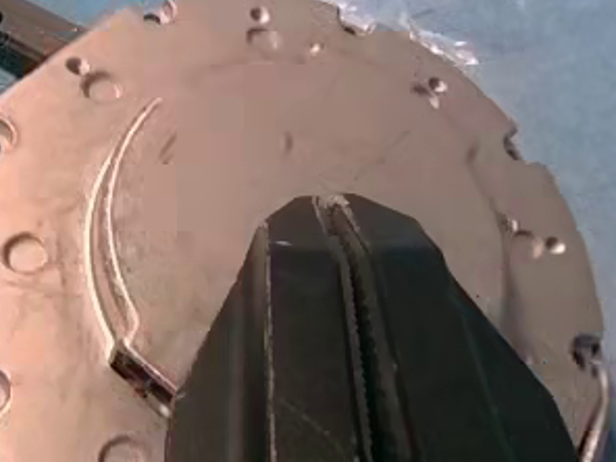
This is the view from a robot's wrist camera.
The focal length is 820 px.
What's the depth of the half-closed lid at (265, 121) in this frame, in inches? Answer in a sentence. The range from the camera to the half-closed lid at (265, 121) is 5 in.
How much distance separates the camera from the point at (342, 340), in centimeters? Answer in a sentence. In this image, the depth of the point at (342, 340) is roughly 7 cm.
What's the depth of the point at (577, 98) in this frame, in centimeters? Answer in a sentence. The range from the camera to the point at (577, 98) is 20 cm.
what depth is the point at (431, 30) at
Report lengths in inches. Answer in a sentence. Measured from the camera, the point at (431, 30) is 9 in away.
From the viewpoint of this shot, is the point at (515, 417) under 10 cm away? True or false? True
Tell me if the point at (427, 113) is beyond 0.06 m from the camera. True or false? True
